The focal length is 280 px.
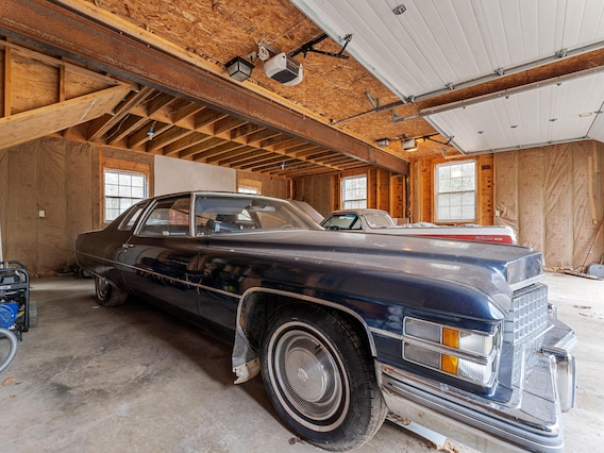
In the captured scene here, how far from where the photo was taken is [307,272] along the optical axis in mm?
1376

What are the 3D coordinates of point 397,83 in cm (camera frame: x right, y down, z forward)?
(130, -196, 392)

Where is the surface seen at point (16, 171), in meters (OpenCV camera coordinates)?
(-6.09, -1.17, 5.73)

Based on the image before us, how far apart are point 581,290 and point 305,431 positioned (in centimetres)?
626

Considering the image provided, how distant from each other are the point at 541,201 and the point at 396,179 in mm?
3831

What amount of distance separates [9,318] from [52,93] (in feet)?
8.68

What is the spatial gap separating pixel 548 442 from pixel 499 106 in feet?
17.4

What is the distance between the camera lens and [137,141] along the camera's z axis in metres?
6.84

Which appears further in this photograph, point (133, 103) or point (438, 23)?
point (133, 103)

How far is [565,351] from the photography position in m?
1.31

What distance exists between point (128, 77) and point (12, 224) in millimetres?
5296

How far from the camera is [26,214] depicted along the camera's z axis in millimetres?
5884

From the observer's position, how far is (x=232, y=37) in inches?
120

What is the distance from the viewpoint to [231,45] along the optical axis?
319 centimetres

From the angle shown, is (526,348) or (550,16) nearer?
(526,348)

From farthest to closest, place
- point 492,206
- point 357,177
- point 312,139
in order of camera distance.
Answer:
point 357,177
point 492,206
point 312,139

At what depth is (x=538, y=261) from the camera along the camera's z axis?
4.58 ft

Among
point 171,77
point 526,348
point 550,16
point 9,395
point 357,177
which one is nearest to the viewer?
point 526,348

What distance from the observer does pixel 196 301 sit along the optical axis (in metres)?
1.99

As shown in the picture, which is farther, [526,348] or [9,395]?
[9,395]

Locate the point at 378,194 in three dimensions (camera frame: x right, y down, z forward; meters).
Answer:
(2.66, -1.14, 10.03)

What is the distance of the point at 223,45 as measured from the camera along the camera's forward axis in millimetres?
3181

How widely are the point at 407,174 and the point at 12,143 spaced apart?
952cm
